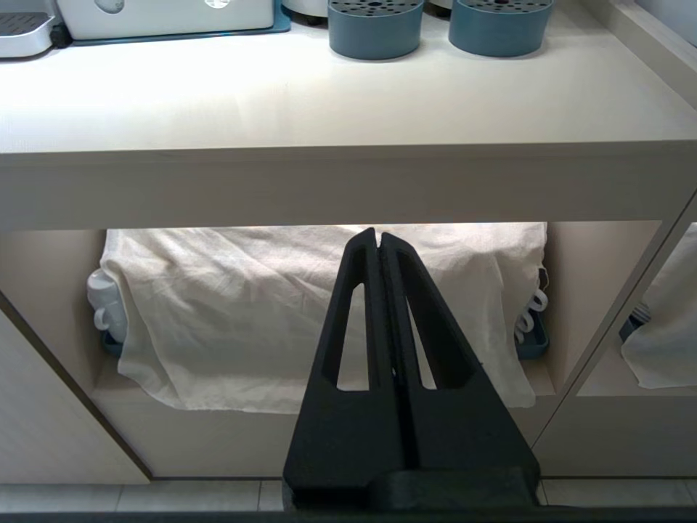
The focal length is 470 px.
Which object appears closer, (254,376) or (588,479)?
(254,376)

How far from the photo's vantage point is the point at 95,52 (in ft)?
2.03

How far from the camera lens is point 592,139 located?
0.45 metres

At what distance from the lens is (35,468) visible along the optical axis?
3.309 ft

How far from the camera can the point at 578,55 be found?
0.58 m

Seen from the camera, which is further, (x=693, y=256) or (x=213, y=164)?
(x=693, y=256)

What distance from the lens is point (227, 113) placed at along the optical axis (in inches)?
19.39

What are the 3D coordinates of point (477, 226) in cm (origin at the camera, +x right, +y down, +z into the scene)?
(20.4, -5.6, 75.5)

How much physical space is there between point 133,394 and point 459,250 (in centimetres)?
61.7

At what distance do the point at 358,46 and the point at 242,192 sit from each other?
0.25 m

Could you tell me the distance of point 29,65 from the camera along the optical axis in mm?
593

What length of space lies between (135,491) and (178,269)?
0.64 meters

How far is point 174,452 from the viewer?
977mm

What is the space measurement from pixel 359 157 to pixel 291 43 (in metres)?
0.27

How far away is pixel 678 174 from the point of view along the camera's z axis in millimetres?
477

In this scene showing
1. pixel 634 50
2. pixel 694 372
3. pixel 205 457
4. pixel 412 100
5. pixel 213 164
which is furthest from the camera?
pixel 205 457

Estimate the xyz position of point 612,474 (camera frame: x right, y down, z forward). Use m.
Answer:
(0.597, 0.482, 1.067)

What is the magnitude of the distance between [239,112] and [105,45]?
0.968 ft

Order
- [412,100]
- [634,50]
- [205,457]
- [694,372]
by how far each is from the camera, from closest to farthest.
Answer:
[412,100] < [634,50] < [694,372] < [205,457]

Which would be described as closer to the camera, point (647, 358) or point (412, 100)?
point (412, 100)

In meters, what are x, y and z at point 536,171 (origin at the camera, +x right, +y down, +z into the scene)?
(0.184, -0.088, 0.467)

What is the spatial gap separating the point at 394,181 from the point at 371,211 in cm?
4.5

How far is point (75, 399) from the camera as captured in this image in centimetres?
78.1
